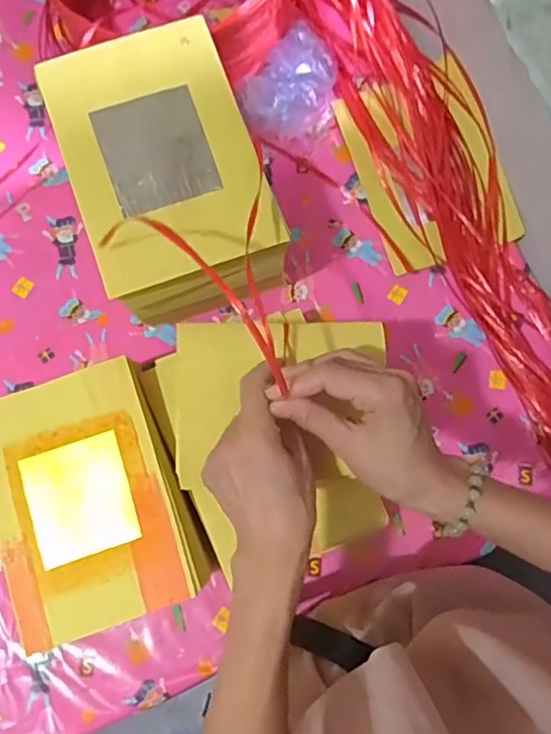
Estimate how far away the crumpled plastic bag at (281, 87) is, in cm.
68.6
